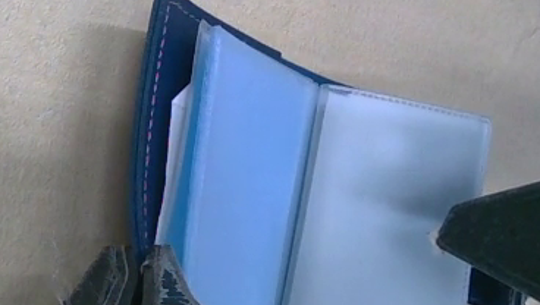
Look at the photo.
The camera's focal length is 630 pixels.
Q: Give the depth of the spot at (x=292, y=266) relative to the camera. Answer in a sentence.
A: The spot at (x=292, y=266) lies at roughly 19.2cm from the camera.
Q: Need the farther of the spot at (x=358, y=207) and the spot at (x=159, y=197) from the camera. Answer in a sentence.
A: In terms of distance to the camera, between the spot at (x=358, y=207) and the spot at (x=159, y=197) the larger belongs to the spot at (x=358, y=207).
Q: Which is the far one, the spot at (x=5, y=91) or the spot at (x=263, y=181)? Answer in a sentence.
A: Out of the spot at (x=5, y=91) and the spot at (x=263, y=181), the one further from the camera is the spot at (x=263, y=181).
